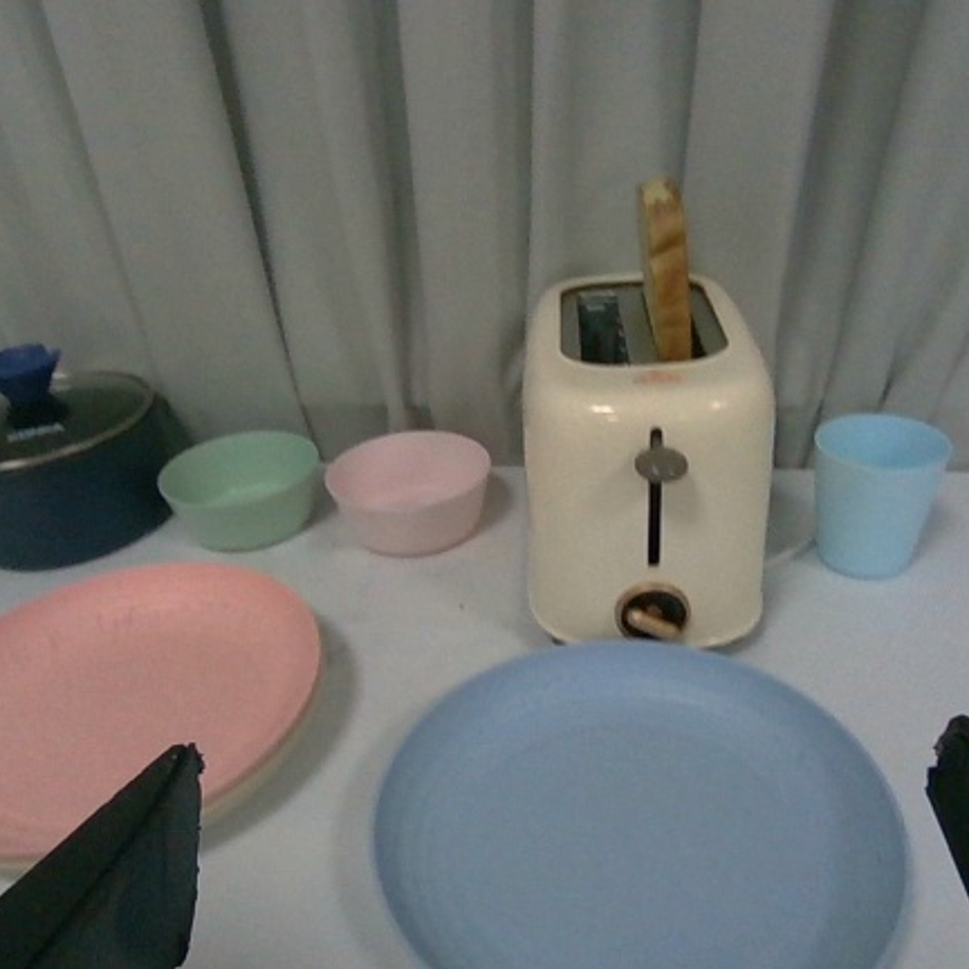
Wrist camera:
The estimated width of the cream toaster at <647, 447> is 0.13 meters.
